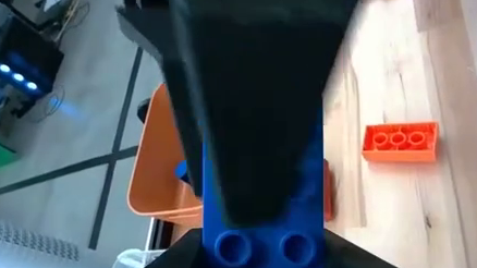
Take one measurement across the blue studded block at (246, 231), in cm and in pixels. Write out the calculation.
Actual size ≈ 3.0 cm
Edge pixels: (202, 232), (322, 231)
Size in the image = √((322 - 202)² + (232 - 231)²) = 120 px
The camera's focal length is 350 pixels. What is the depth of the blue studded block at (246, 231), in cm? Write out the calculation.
Distance = focal length × actual size / size in the image = 350 × 3.0 / 120 = 8.8 cm
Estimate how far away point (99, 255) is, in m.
1.517
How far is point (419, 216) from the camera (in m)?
0.314
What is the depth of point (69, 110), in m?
2.849
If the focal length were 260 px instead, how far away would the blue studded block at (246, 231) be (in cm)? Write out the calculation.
Distance = focal length × actual size / size in the image = 260 × 3.0 / 120 = 6.5 cm
